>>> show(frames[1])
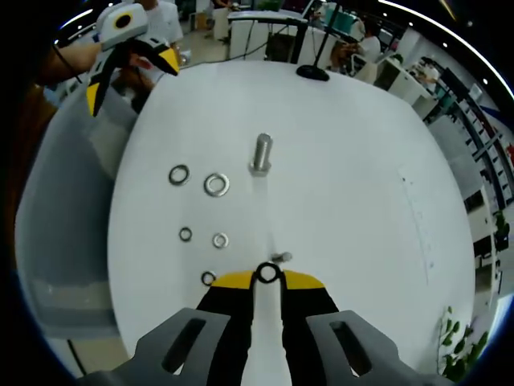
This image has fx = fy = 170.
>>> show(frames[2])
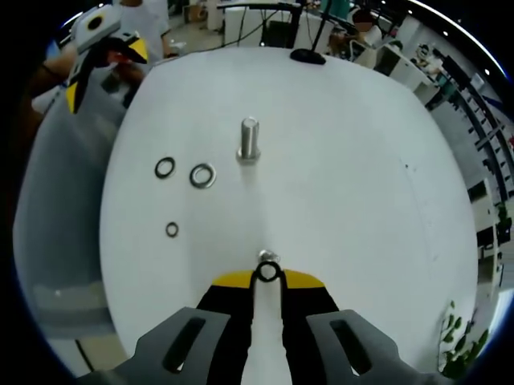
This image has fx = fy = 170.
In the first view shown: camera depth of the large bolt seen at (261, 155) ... 0.21 m
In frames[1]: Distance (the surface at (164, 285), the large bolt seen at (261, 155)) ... 0.21 m
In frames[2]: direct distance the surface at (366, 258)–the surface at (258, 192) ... 0.18 m
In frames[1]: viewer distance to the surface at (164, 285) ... 0.17 m
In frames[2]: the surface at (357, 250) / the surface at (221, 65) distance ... 0.48 m
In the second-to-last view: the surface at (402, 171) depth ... 0.31 m
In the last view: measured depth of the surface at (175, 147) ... 0.23 m
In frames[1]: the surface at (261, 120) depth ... 0.30 m
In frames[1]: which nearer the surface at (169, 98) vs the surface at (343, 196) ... the surface at (343, 196)
